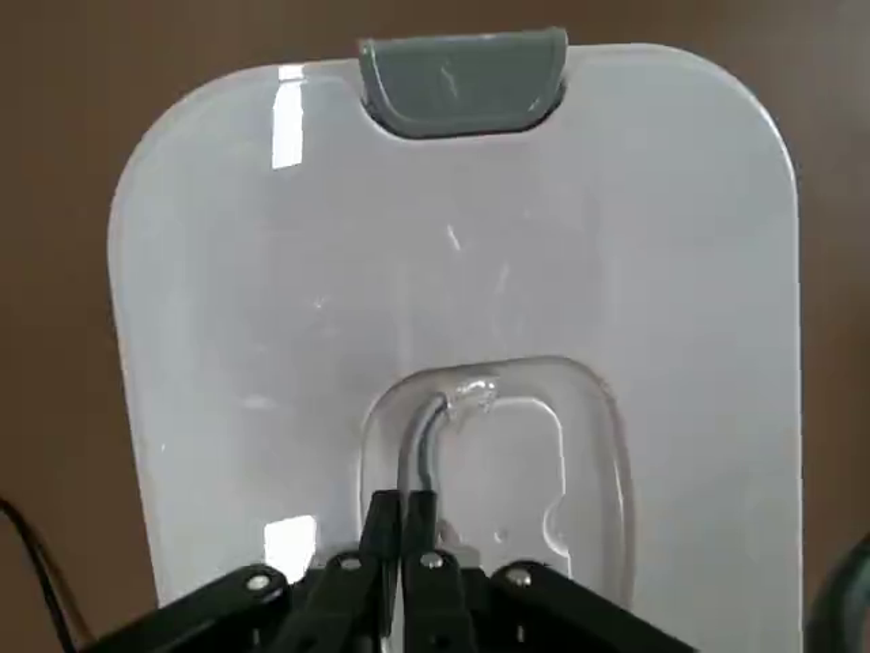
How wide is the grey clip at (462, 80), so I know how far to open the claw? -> 3.0 centimeters
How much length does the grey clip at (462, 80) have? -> 6.3 centimeters
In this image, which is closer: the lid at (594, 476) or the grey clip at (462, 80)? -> the grey clip
